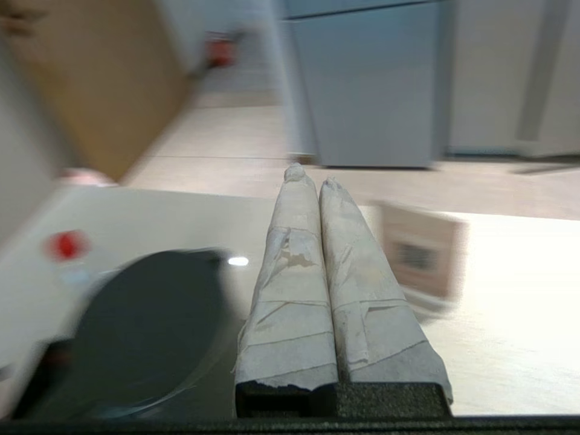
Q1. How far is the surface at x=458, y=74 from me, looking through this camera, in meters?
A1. 1.61

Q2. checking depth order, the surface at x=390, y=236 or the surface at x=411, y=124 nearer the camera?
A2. surface at x=390, y=236

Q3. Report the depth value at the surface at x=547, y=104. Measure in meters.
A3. 1.58

